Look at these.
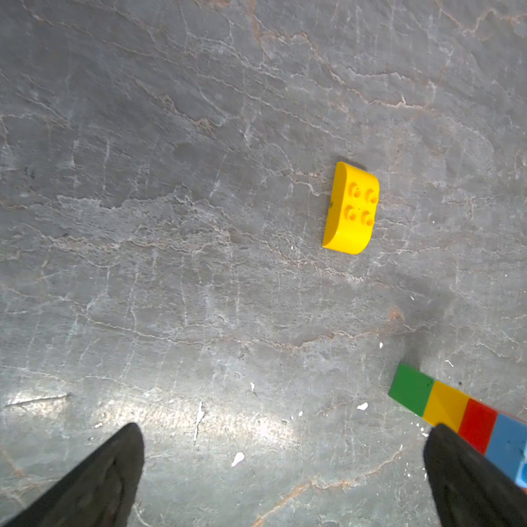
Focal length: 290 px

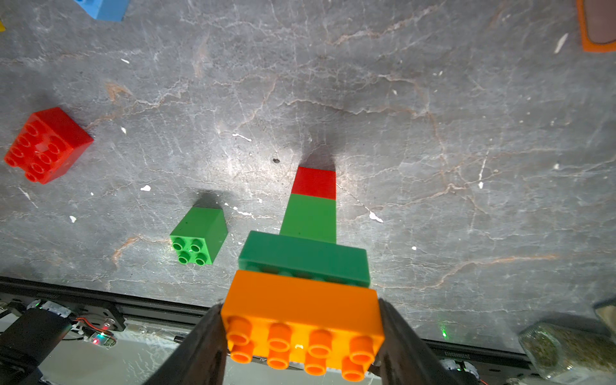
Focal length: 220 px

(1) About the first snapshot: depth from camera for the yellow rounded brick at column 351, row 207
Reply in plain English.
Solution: Somewhere near 215 mm.
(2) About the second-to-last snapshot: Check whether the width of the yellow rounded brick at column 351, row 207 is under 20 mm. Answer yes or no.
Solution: no
